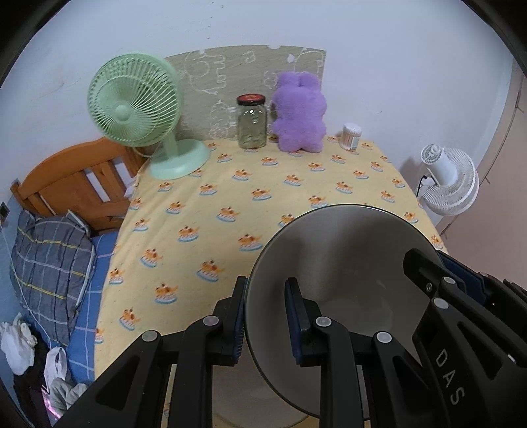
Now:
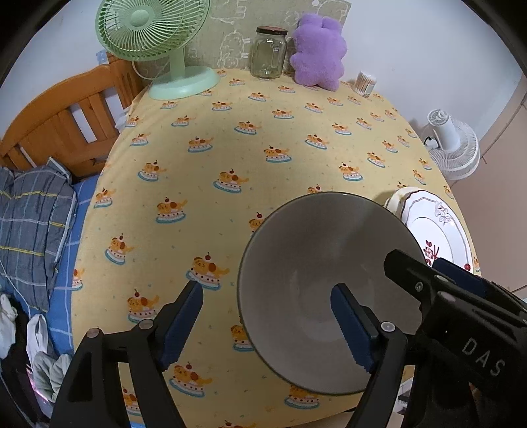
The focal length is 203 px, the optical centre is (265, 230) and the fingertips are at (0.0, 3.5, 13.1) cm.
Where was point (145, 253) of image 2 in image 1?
[149, 324]
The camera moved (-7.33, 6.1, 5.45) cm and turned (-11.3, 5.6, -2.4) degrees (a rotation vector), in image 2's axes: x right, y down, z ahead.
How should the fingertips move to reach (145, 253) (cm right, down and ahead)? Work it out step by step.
In image 1: (149, 324)
Lens distortion: too large to triangulate
Depth by eye ~ 19.5 cm
Right of the camera ~ -13.4 cm
Down from the camera ~ 2.6 cm
From the fingertips = (right, down, depth) - fingertips = (-13.4, 2.6, 19.5) - (0.0, 3.5, 13.1) = (-13.4, -0.9, 6.4) cm
Would the fingertips close on that exact spot? no
